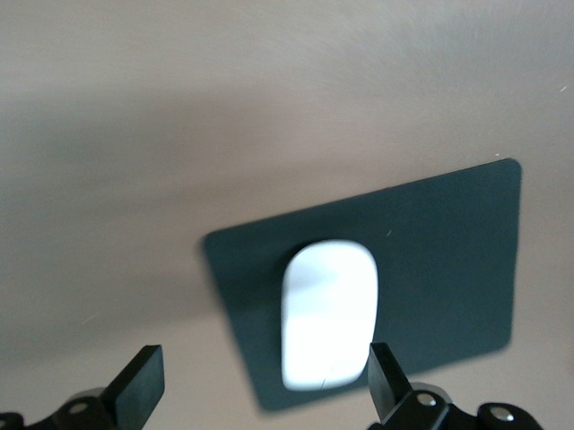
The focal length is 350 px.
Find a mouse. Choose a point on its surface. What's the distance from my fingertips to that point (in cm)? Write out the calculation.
Where the fingertips would meet: pixel (267, 350), depth ≈ 16.4 cm
Mouse: pixel (327, 323), depth ≈ 22.4 cm
Forward = object depth - fingertip depth = 22.4 - 16.4 = 6.0 cm
Right of the fingertips ≈ 3.5 cm
Down from the fingertips ≈ 0.6 cm
Straight-line distance = sqrt(forward^2 + right^2 + down^2) = sqrt(6.0^2 + 3.5^2 + 0.6^2) = 7.0 cm
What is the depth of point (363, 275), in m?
0.217
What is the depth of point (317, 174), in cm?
20.2
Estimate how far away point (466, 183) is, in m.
0.217
